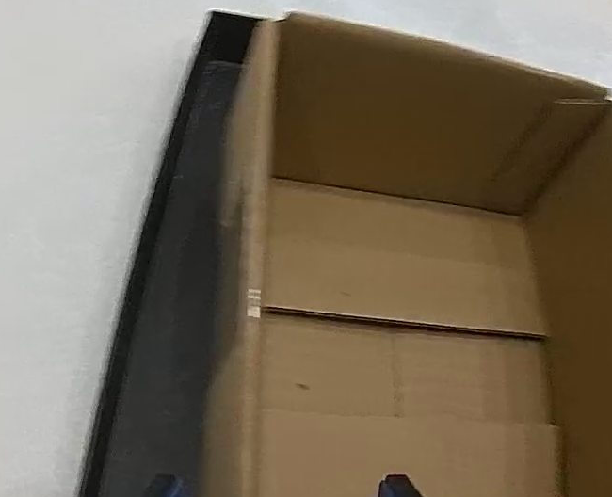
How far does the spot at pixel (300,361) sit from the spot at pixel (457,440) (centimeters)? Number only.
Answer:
7.3
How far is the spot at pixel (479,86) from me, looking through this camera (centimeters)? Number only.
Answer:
27.5
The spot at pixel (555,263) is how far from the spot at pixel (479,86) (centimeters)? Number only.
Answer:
9.2
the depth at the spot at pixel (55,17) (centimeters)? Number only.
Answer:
36.9
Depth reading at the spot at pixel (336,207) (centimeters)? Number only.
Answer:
32.0
